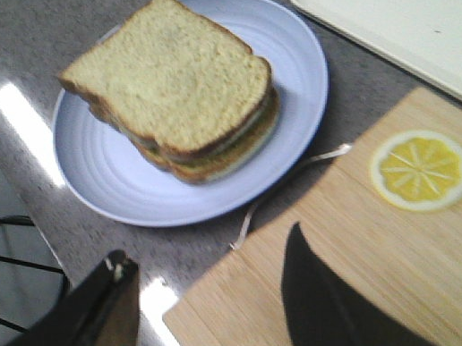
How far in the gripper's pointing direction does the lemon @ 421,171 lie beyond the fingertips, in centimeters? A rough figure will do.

That'd be 16 centimeters.

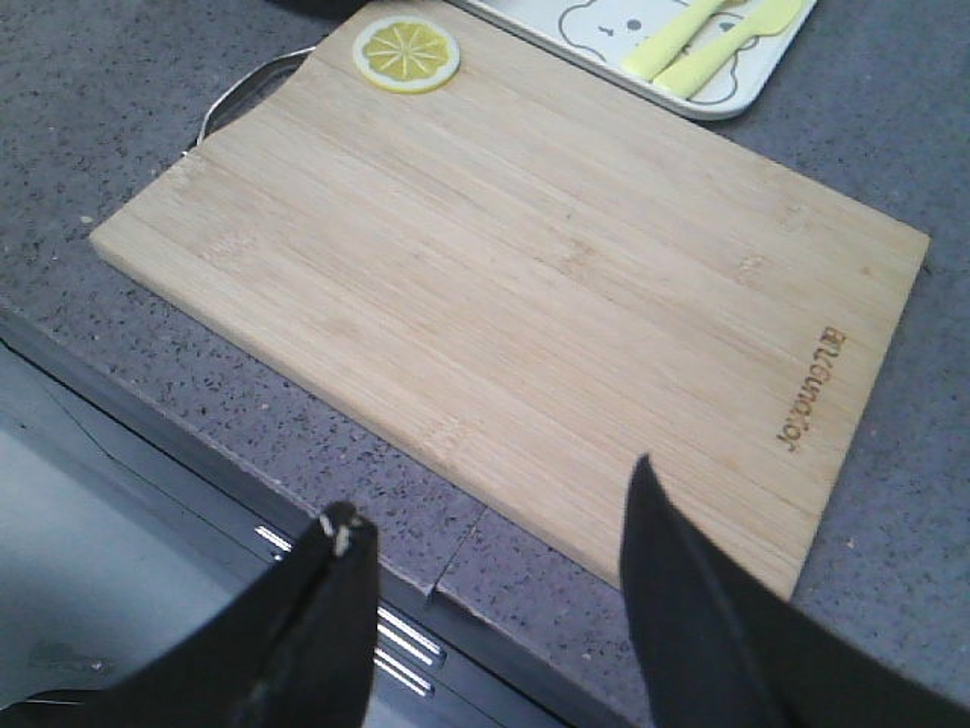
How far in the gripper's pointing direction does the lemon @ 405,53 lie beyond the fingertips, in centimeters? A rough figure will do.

That'd be 34 centimeters.

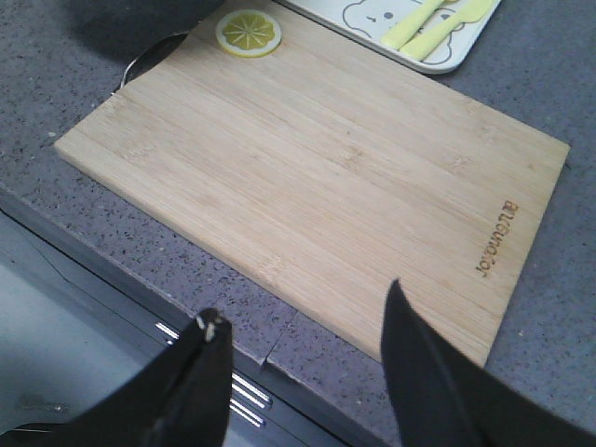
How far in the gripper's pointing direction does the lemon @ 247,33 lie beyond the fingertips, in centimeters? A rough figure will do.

That'd be 34 centimeters.

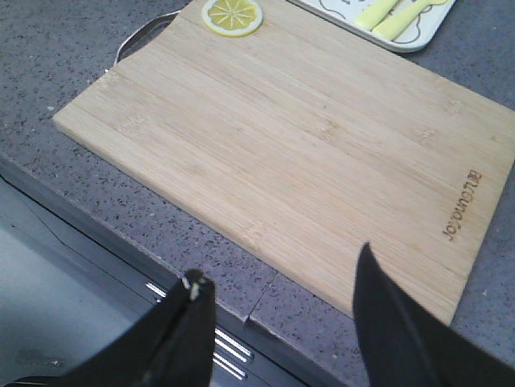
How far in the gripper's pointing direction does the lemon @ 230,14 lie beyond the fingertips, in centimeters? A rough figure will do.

That'd be 34 centimeters.

